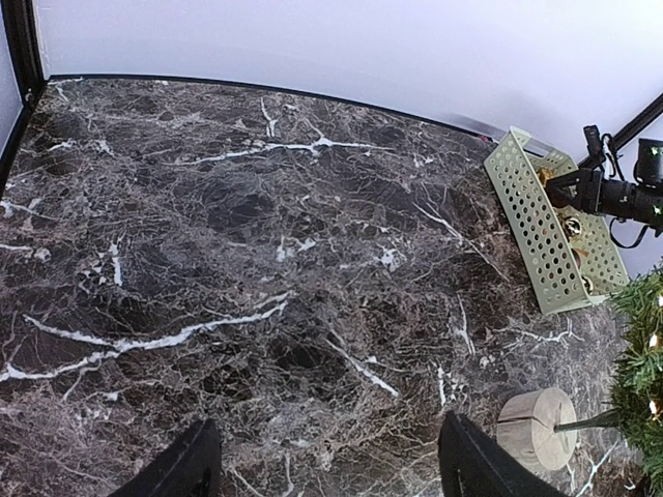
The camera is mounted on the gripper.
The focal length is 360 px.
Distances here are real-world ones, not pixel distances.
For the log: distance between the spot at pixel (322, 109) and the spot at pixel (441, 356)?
Approx. 33.9 centimeters
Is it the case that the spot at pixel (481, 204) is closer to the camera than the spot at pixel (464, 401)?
No
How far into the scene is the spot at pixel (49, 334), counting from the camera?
Approx. 21.5 centimeters
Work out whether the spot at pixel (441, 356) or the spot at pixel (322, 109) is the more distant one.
The spot at pixel (322, 109)
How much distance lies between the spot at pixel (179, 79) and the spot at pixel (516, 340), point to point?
Approx. 54.0 centimeters
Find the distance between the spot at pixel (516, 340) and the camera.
Approx. 38.8 centimeters
